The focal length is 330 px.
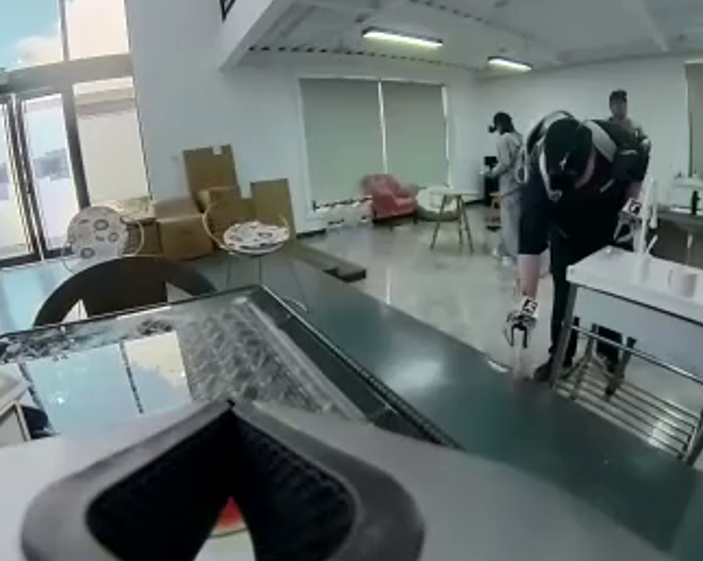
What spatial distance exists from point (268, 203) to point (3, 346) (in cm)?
376.8

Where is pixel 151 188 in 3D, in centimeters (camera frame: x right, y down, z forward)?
(-230.8, -108.2, 326.2)

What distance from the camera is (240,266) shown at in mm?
2818

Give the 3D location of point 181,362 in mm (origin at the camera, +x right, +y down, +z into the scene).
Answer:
(-242, 128, 440)

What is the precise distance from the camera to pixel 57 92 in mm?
2365

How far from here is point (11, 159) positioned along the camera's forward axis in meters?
2.283

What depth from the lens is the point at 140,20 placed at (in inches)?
100.12

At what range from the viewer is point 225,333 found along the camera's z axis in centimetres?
52.4

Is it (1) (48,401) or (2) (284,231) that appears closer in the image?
(1) (48,401)

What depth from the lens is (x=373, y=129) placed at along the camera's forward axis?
477.9 centimetres

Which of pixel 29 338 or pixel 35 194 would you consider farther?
pixel 35 194

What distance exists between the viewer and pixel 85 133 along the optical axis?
274.5cm

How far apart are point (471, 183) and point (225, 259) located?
4679mm

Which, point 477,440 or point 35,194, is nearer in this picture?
point 477,440

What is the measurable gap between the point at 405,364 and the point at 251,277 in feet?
5.177

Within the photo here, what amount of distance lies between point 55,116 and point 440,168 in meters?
5.880

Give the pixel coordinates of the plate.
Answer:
[227, 557]

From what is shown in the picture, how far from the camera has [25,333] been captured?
42.3 cm
